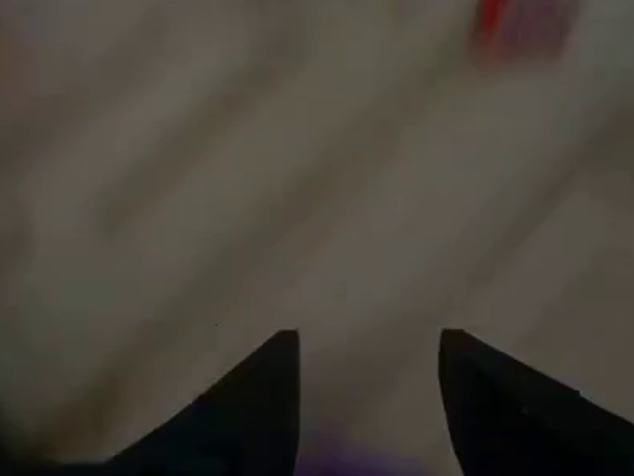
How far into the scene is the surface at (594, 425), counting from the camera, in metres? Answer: 0.065 metres.
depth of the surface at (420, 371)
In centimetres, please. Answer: 35.1 centimetres.
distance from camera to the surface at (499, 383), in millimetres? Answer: 79 millimetres.
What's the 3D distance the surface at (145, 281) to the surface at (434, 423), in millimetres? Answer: 215 millimetres.
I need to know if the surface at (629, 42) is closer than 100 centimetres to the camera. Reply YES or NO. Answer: YES.
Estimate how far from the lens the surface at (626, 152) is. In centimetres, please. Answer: 39.4 centimetres.
